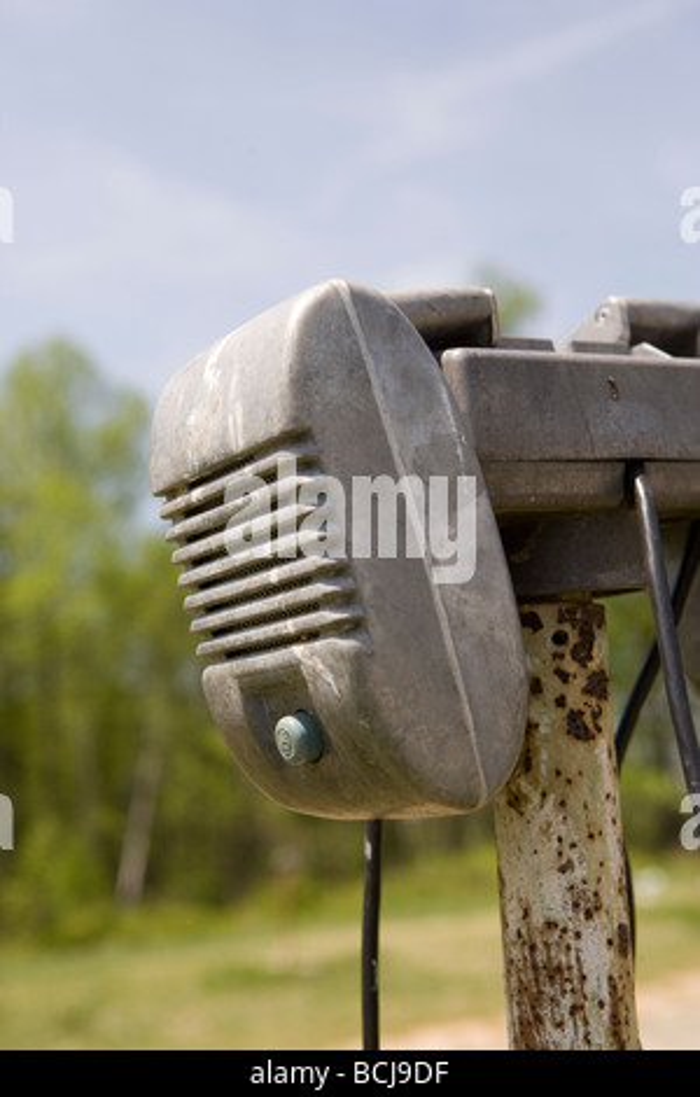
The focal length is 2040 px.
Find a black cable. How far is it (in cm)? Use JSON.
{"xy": [372, 934], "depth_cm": 81.5}
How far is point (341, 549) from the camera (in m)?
0.69
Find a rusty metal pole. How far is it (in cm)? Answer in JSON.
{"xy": [565, 848], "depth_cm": 74.9}
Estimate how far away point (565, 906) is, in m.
0.74
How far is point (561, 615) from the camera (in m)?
0.77
